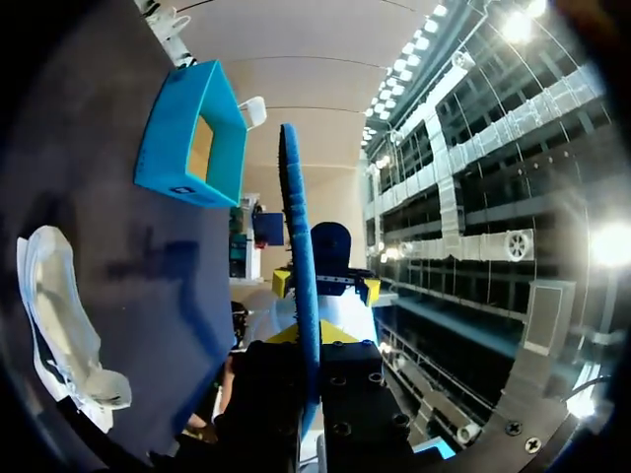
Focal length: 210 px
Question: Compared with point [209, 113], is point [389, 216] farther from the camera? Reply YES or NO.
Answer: YES

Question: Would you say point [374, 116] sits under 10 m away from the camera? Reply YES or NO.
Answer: YES

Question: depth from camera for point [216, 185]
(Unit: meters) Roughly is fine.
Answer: ~0.7 m

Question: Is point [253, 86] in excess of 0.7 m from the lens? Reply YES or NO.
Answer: YES

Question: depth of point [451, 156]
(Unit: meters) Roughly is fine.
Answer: ~3.7 m

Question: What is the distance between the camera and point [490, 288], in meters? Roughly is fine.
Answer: ~3.3 m

